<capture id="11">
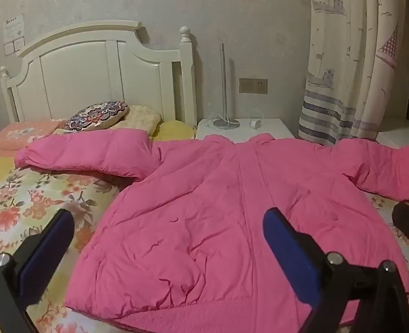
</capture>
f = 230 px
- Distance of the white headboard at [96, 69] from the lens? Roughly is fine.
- roughly 121 cm
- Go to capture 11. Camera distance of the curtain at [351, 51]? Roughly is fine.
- roughly 74 cm
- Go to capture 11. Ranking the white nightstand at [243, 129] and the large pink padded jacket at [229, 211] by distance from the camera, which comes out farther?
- the white nightstand
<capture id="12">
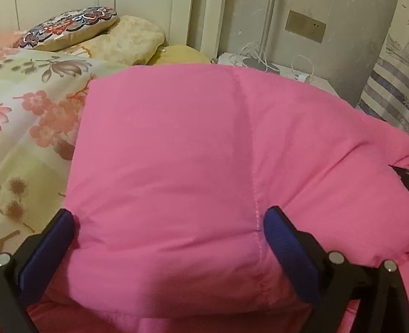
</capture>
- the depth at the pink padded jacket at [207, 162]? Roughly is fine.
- roughly 12 cm
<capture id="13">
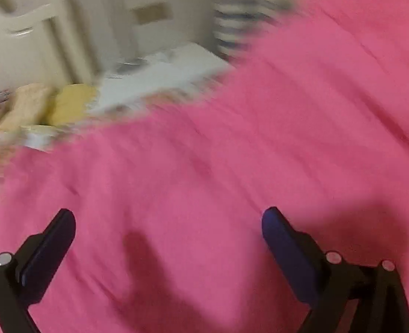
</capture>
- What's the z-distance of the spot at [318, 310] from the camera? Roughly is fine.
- roughly 5 cm
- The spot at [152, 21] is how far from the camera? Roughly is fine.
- roughly 91 cm
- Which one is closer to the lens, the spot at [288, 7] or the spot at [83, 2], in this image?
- the spot at [288, 7]
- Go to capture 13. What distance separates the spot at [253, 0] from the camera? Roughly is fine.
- roughly 69 cm
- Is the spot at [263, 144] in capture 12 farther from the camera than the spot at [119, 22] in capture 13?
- no
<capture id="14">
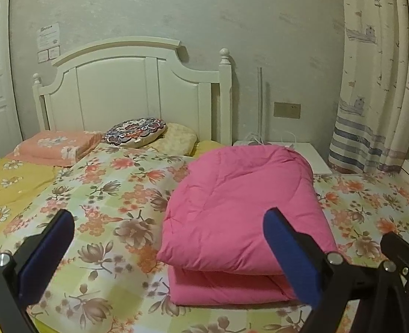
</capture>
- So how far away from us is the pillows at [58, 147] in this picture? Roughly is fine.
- roughly 119 cm
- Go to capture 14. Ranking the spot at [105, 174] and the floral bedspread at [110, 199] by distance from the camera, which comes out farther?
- the spot at [105, 174]
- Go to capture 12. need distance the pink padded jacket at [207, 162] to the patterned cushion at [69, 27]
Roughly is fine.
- roughly 66 cm
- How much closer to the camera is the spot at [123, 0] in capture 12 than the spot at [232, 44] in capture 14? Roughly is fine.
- 51 cm
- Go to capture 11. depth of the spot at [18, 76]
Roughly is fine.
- roughly 122 cm
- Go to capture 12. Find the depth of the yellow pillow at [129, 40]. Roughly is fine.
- roughly 61 cm
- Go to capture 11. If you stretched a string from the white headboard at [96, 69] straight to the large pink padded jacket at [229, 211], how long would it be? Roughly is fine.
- roughly 127 cm
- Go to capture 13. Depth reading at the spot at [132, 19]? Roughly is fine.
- roughly 86 cm
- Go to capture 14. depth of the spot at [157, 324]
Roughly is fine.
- roughly 29 cm
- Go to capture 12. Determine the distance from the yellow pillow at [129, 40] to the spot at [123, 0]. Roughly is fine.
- roughly 30 cm
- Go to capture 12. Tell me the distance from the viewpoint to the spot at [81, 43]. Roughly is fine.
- roughly 53 cm
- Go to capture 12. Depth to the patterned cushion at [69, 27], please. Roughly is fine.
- roughly 49 cm
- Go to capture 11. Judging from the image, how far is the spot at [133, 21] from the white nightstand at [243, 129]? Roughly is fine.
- roughly 87 cm
